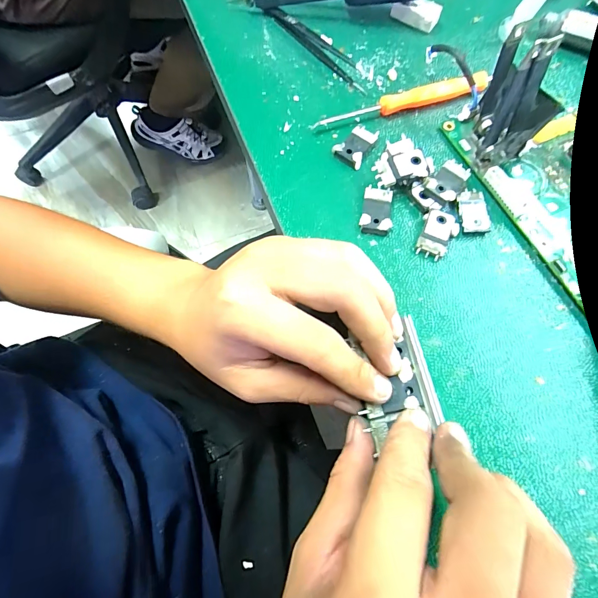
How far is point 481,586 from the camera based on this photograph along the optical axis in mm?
98

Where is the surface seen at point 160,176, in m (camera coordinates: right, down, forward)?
(-0.433, -0.382, 1.135)

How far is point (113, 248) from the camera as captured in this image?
10.11 inches

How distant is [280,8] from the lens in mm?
273

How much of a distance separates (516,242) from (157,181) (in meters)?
1.130

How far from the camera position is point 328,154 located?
0.766 ft

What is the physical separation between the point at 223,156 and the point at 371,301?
1.139m

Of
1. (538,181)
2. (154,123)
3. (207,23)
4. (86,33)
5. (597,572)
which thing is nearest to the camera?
(597,572)

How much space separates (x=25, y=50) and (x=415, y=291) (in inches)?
35.85

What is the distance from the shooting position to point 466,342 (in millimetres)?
194

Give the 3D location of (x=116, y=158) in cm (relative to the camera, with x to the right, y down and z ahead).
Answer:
(-59.8, -45.9, 118.7)

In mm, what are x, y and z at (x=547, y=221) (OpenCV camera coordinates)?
(148, -46, 216)

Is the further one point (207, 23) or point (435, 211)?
point (207, 23)

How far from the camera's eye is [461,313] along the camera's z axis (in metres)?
0.199

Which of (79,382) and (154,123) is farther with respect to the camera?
(154,123)

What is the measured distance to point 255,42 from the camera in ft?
0.874

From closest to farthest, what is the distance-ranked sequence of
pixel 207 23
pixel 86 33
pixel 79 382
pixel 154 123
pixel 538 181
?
pixel 538 181 < pixel 207 23 < pixel 79 382 < pixel 86 33 < pixel 154 123

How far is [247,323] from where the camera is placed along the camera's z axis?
0.150m

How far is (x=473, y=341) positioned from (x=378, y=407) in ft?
0.225

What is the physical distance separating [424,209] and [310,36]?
164mm

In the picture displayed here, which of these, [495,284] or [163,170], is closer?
[495,284]

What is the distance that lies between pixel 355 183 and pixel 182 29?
812mm

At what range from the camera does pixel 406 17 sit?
0.276m
